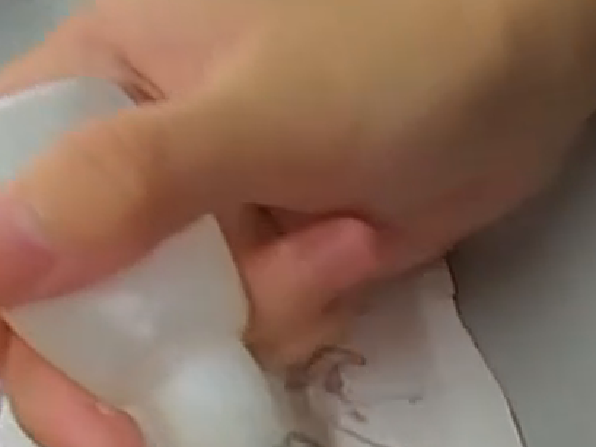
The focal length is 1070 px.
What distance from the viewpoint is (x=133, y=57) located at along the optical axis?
0.187 metres

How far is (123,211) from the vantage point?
0.152 meters

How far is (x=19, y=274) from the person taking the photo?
15.0 centimetres

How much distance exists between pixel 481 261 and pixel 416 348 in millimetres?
25

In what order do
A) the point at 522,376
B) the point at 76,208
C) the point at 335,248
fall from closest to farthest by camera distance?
1. the point at 76,208
2. the point at 335,248
3. the point at 522,376

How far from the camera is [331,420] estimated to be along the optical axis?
0.213m

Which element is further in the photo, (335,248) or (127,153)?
(335,248)

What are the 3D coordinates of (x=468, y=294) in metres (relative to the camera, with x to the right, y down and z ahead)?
(0.036, 0.015, 0.224)

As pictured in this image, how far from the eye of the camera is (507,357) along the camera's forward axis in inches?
8.53

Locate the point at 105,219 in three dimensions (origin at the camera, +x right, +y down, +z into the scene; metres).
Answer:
(-0.026, -0.001, 0.151)

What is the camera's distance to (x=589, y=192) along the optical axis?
23.5 cm

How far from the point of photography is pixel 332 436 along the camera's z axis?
0.212m

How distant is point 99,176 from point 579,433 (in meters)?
0.110

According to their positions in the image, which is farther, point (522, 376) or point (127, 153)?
point (522, 376)

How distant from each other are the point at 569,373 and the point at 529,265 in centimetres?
2.6

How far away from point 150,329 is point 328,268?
3.4 cm

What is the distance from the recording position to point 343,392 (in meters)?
0.217

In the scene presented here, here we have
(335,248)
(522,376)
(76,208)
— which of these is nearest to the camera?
(76,208)

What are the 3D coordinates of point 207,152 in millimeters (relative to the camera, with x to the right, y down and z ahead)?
(-13, -10, 159)

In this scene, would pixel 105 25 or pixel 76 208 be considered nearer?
pixel 76 208

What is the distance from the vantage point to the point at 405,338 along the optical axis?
0.221 m

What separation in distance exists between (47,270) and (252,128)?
3.6 centimetres

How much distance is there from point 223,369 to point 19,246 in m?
0.033
